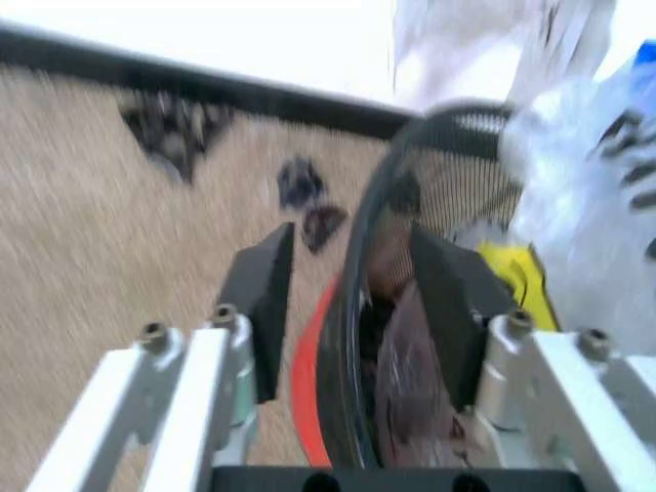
How far is the black baseboard at x=31, y=50 from where the picture was taken, in inches? Answer in JSON.
Answer: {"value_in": 14.2}
How far back from the lens is the black scrap at x=324, y=219, in inches? Answer in JSON.
Answer: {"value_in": 17.7}
How long would a straight line from the black baseboard at x=31, y=50 to the black scrap at x=324, y=219 be, in inches? Answer in JSON.
Answer: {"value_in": 14.1}
Measure the black scrap at x=324, y=219 for me, longest side. (Unit: inches) Answer in JSON.
Answer: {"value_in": 2.4}
